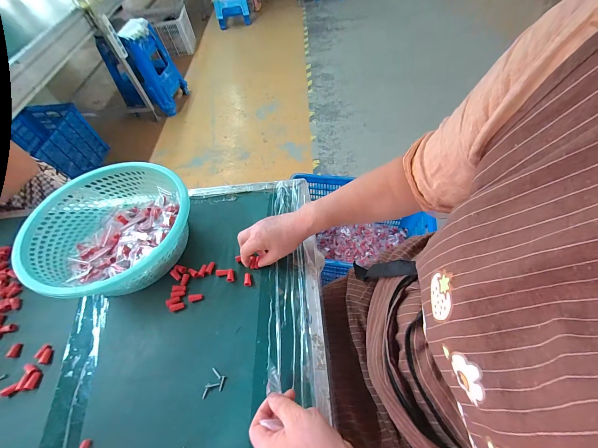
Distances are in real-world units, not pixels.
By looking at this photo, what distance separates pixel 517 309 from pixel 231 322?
394 mm

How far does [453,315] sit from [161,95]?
2435 millimetres

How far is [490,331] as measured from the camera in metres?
0.179

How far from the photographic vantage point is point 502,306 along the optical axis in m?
0.177

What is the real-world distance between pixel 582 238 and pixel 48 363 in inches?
26.90

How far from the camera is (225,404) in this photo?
1.259 ft

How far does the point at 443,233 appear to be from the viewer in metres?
0.234

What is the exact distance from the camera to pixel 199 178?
182.2cm

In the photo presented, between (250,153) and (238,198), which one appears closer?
(238,198)

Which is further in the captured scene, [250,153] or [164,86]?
[164,86]

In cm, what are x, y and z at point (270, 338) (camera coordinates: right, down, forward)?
(-4.5, 18.3, 42.3)

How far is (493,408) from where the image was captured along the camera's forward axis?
16.3 centimetres

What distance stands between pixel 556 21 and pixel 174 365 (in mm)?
568

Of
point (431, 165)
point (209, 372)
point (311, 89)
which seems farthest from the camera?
point (311, 89)

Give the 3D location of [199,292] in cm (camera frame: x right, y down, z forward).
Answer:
(-18.1, 12.4, 48.2)

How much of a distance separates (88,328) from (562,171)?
0.654 metres

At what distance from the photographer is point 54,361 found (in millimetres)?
445

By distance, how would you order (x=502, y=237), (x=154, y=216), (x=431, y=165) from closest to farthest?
(x=502, y=237)
(x=431, y=165)
(x=154, y=216)

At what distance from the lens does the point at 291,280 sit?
47.5 cm

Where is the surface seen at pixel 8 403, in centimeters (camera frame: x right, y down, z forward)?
(-45.3, 28.0, 41.6)

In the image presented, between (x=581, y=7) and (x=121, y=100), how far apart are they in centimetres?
257.8

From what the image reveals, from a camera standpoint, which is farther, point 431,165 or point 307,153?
point 307,153

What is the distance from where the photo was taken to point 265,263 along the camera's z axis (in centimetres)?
47.5
